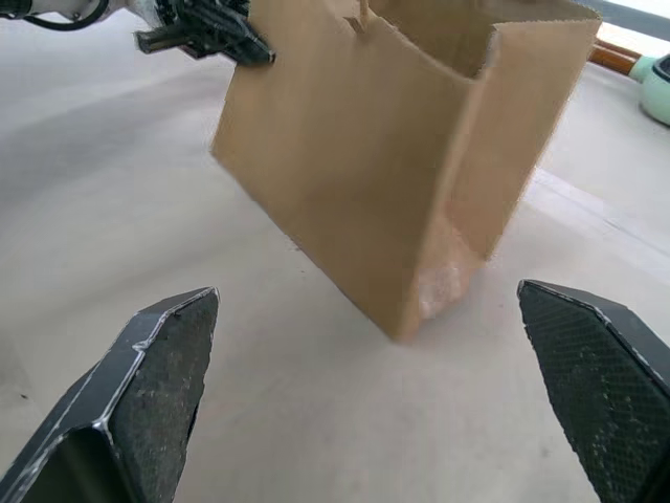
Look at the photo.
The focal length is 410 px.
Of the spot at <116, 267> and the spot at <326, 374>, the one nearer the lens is the spot at <326, 374>.
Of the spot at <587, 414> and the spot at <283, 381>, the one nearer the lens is the spot at <587, 414>.
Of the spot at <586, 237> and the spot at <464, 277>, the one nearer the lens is the spot at <464, 277>.
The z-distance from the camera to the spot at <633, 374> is six centimetres.
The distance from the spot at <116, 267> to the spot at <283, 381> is twelve centimetres.
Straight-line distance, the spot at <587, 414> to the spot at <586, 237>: twenty-six centimetres.
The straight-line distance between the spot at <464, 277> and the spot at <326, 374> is ten centimetres.
